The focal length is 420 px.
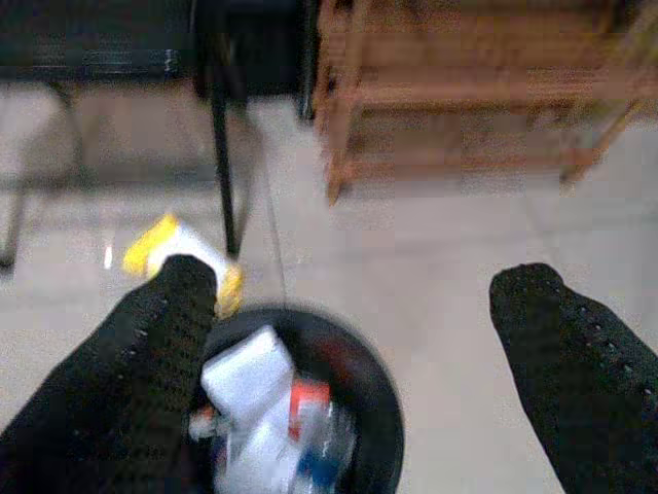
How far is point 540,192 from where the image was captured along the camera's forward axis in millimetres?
886

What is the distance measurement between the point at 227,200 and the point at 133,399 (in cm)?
62.6

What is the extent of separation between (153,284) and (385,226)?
2.456 feet

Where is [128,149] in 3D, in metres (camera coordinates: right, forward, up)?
(-0.415, 0.854, 0.194)

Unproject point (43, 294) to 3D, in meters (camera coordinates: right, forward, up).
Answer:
(-0.476, 0.689, -0.086)

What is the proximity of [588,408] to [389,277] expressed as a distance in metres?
0.705

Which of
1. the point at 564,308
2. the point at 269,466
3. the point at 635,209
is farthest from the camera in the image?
the point at 635,209

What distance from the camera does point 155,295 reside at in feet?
0.257

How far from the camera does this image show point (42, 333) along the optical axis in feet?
2.155

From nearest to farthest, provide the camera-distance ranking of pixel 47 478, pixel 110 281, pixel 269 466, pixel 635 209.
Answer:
pixel 47 478 < pixel 269 466 < pixel 110 281 < pixel 635 209

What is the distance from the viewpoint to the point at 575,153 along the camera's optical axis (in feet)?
2.781

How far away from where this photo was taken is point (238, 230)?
30.85 inches

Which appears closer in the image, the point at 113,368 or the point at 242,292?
the point at 113,368

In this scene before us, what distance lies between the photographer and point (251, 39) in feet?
2.743

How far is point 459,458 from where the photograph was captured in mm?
621

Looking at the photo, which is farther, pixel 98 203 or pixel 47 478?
pixel 98 203

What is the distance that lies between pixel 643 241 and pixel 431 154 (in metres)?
0.468

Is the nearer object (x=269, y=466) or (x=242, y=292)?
(x=269, y=466)

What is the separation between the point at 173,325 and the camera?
0.077 m

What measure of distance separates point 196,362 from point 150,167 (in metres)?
0.836

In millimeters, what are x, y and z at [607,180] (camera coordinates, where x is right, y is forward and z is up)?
(620, 917, 140)

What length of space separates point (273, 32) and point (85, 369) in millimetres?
889

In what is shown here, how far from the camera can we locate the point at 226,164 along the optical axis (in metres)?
0.626
